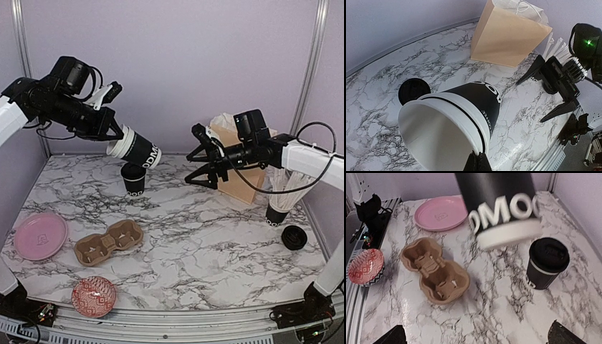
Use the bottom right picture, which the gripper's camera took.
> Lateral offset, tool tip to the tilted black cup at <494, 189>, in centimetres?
1.4cm to the right
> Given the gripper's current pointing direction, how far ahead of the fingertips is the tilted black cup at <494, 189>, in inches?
2.7in
